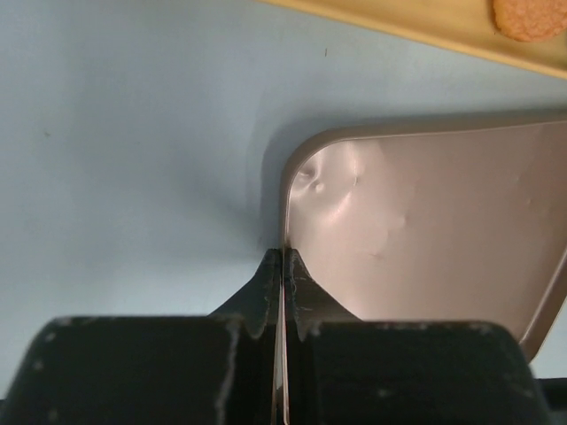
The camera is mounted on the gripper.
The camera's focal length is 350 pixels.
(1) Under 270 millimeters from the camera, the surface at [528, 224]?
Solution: Yes
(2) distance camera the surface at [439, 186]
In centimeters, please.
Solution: 15.8
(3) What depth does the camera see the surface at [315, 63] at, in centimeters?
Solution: 12.2
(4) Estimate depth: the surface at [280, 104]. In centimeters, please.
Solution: 12.5
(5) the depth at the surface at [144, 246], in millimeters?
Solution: 136
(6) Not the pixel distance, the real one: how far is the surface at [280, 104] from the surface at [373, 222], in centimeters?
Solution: 7.0
